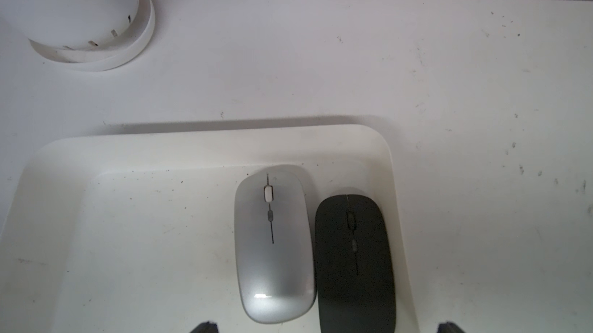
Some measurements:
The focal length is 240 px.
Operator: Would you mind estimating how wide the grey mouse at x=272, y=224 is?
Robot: To fit around the grey mouse at x=272, y=224, the fingers should spread 2.2 in.
